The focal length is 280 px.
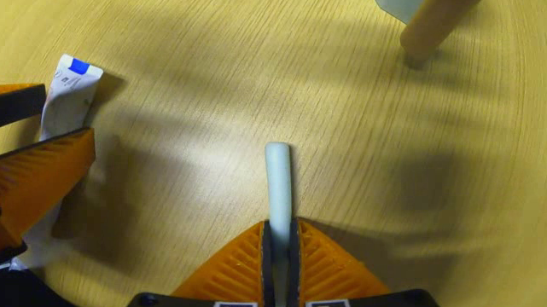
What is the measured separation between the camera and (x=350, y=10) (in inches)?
6.33

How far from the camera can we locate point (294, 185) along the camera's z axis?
5.91 inches

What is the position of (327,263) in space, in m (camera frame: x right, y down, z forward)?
(0.021, 0.051, 0.101)

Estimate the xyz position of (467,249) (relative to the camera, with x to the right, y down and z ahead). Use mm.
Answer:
(124, 78, 137)

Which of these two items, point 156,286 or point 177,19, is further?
point 177,19

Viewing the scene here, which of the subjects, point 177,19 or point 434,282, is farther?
point 177,19

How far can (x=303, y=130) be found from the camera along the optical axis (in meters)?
0.153

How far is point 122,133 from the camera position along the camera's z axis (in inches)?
6.25

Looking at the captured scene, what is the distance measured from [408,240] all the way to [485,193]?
0.066 meters

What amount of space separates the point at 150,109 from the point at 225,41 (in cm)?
7.0

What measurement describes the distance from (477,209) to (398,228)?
0.197 ft

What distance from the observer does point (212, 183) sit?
15.2cm

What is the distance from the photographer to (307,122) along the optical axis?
153 millimetres

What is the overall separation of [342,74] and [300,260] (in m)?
0.120

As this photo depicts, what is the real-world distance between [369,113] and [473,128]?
76mm

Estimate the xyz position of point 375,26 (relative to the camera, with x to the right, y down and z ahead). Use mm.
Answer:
(70, -96, 158)

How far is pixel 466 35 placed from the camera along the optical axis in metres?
0.153

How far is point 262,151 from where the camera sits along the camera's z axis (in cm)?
15.3

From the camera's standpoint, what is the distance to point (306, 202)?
0.148 metres

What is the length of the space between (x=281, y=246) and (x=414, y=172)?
0.290 ft
